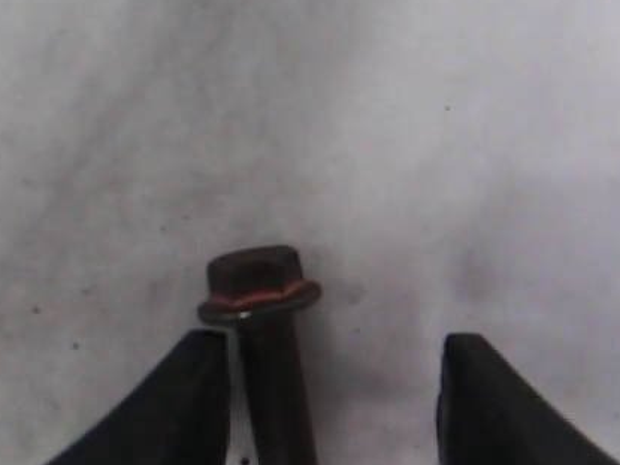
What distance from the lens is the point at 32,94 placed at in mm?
126

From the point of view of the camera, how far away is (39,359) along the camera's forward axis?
5.08 inches

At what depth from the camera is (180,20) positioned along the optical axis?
0.423 ft

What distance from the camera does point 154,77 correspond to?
0.129m

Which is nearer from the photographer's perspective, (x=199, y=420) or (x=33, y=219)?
(x=199, y=420)

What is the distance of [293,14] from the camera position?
0.131 meters

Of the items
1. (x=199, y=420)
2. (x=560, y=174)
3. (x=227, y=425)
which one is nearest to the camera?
(x=199, y=420)

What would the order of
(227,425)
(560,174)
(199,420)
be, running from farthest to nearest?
(560,174)
(227,425)
(199,420)

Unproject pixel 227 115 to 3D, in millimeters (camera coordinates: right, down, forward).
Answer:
(-15, -21, 131)

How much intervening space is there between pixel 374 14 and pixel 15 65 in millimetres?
64

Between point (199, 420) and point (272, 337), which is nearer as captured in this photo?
point (199, 420)

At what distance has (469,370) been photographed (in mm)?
103

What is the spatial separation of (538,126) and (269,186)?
5.2 centimetres

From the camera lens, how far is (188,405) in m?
0.092

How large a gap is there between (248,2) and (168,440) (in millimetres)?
79

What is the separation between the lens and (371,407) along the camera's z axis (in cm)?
13.7

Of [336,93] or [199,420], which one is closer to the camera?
[199,420]

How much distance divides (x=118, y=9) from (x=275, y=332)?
62 mm

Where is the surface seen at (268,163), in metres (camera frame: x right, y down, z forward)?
(-0.008, -0.012, 0.132)

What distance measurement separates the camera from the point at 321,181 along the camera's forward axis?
134mm

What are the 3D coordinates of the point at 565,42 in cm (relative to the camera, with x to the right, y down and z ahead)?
(4.9, -3.6, 13.8)

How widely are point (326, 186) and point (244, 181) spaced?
15mm
